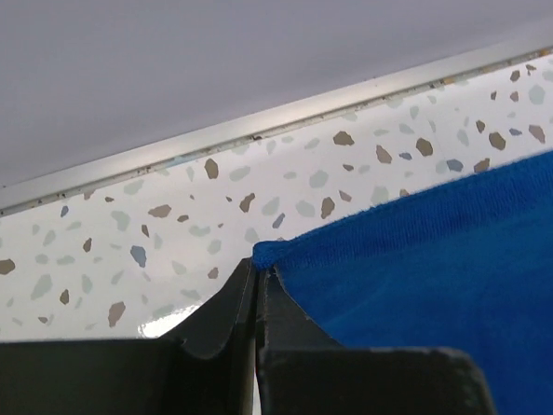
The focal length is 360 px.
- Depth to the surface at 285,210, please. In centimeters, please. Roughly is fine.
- 33 cm
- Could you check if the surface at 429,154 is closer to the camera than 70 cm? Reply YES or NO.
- YES
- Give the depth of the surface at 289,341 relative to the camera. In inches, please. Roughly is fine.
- 3 in
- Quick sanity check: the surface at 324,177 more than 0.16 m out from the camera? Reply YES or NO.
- YES
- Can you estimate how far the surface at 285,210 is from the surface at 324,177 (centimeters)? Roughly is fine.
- 5 cm
